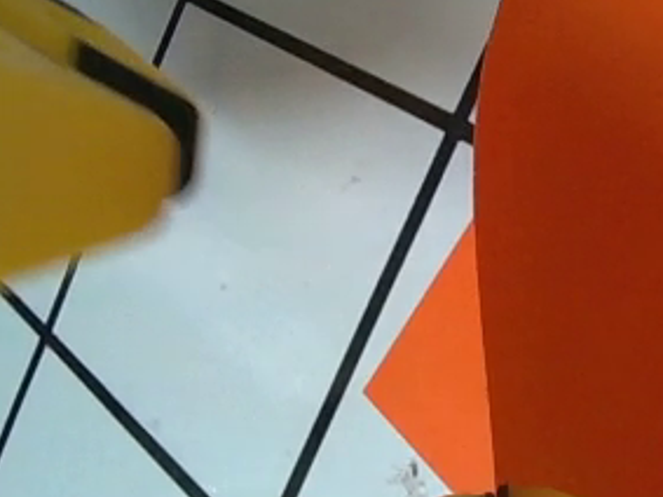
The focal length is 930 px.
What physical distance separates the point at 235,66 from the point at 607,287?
0.378 feet

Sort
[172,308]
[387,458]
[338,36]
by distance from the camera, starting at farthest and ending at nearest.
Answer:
[172,308]
[338,36]
[387,458]

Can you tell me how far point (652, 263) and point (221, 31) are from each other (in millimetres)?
131

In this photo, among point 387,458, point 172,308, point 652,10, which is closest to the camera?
point 652,10

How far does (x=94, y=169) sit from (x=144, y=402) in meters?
0.127

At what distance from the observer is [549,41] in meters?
0.167

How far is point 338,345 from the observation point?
0.642ft

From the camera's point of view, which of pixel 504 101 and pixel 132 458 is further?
pixel 132 458

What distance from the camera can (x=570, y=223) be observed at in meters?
0.159

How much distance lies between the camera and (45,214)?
0.115 metres

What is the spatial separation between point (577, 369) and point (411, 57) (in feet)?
0.247

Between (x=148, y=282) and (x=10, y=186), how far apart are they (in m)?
0.130

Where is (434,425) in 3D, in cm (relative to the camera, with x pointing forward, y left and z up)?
(17.6, -2.0, -3.3)

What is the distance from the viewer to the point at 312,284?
20.3cm

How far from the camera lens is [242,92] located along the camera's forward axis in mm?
226

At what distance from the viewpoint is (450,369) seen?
0.175 metres

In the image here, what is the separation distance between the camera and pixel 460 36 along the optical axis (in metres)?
0.184

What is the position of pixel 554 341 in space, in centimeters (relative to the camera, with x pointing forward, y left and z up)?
(15.9, -3.9, -1.6)

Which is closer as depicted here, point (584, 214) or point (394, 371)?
point (584, 214)

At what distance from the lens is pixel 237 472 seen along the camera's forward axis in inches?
8.30

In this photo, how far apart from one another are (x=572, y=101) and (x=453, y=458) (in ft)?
0.226

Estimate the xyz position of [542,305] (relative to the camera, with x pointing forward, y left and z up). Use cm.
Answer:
(16.1, -3.7, -1.0)

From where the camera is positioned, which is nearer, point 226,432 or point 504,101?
point 504,101
